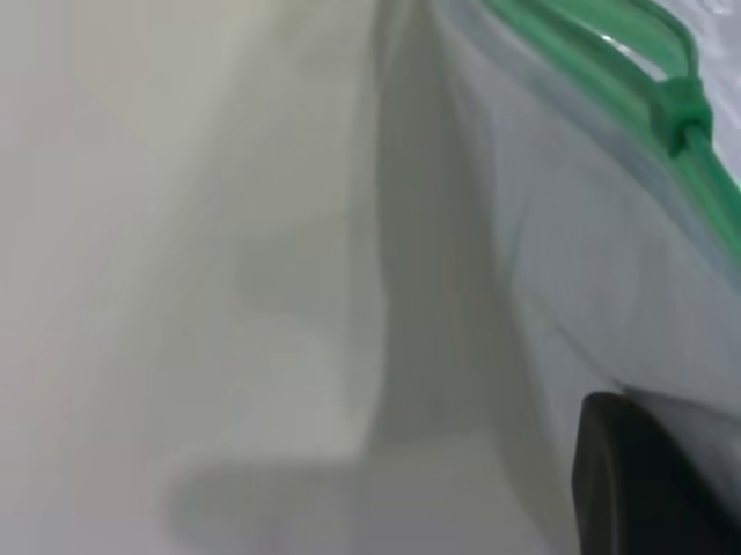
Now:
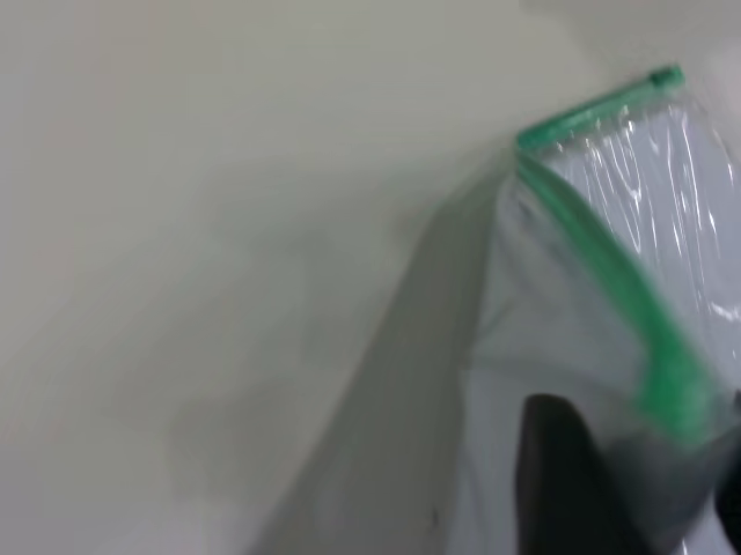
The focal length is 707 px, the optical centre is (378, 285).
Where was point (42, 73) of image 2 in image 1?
out of view
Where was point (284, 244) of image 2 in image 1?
[248, 188]
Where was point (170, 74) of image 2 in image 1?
[91, 57]
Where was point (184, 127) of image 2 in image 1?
[121, 106]
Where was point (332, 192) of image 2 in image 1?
[279, 118]
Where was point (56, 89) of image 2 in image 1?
out of view
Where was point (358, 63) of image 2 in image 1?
out of view
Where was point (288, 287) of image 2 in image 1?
[264, 228]
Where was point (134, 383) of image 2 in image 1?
[158, 359]
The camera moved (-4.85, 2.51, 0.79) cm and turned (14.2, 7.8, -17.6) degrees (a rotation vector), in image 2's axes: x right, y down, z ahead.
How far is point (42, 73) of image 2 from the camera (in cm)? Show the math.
In image 1: out of view, so can't triangulate
Depth: about 25.5 cm
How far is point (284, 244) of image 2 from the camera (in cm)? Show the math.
In image 1: (248, 188)
Lens distortion: small
Corrected for the turn = (248, 188) rotated by (-14.2, -7.8, 17.6) degrees = (158, 311)
Parallax in x = 158 - 284 = -126 px
Pixels from centre = 158 - 378 = -220 px
Depth = (focal length * move right - pixels from centre * move ahead) / parallax = (707 * (-4.85) - (-220) * 0.79) / (-126) = (-3428.95 - (-173.8)) / (-126) = -3255.15 / (-126) = 25.8 cm
